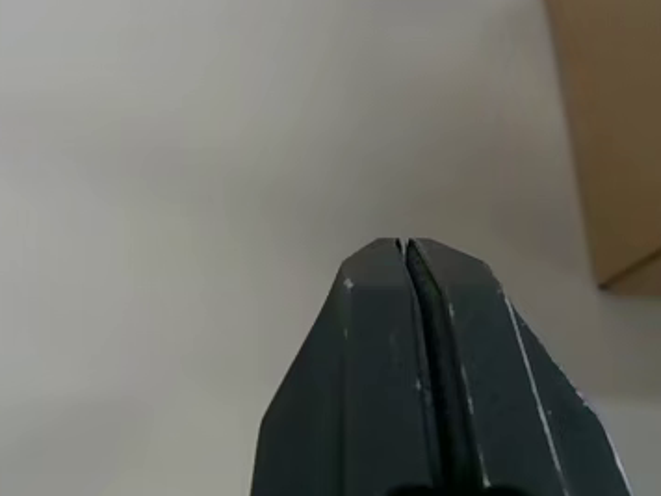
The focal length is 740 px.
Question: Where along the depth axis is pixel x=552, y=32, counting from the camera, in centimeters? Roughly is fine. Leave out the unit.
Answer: 17

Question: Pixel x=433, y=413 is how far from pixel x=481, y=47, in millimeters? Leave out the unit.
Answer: 118

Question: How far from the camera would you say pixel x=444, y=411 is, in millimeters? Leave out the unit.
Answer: 64

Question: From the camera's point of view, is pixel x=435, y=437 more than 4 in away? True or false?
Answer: false

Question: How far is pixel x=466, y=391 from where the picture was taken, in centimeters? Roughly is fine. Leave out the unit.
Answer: 6

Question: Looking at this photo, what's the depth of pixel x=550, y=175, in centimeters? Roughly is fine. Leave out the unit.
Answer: 16

